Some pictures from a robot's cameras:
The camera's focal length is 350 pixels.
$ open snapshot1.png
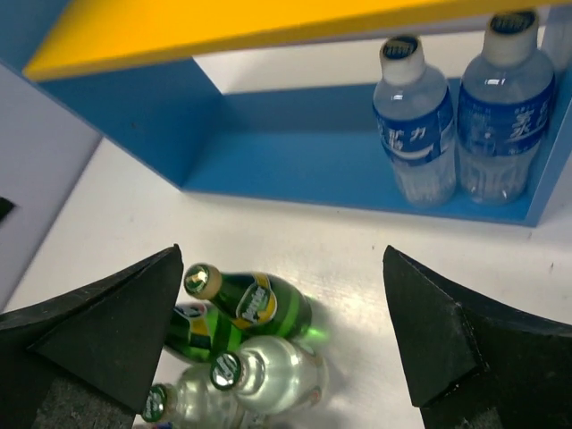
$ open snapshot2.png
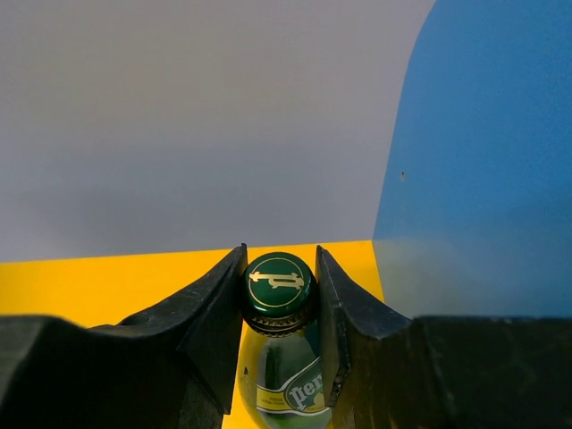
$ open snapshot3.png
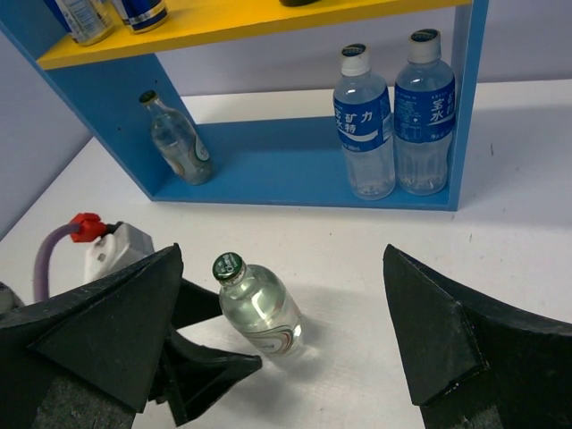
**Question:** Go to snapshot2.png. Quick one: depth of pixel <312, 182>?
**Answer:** 43.8 cm

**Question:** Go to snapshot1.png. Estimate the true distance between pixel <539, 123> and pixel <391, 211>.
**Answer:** 19.1 cm

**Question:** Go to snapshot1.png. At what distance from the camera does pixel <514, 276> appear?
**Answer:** 35.0 cm

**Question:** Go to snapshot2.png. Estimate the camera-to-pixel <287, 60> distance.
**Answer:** 32.0 cm

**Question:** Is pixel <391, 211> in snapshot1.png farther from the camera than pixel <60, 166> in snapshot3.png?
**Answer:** No

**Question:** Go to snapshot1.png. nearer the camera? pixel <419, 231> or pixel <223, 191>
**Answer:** Pixel <419, 231>

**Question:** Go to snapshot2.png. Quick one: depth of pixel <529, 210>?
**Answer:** 10.6 cm

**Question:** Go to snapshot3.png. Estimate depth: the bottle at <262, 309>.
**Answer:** 31.7 cm

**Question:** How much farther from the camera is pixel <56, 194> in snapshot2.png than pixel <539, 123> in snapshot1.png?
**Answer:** 19.7 cm

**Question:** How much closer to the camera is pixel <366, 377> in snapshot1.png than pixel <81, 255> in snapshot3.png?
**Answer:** 22.9 cm

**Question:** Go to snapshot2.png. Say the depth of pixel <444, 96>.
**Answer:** 15.8 cm

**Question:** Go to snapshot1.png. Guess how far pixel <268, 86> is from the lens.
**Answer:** 61.3 cm

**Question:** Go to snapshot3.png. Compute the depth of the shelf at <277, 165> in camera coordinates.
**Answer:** 59.2 cm

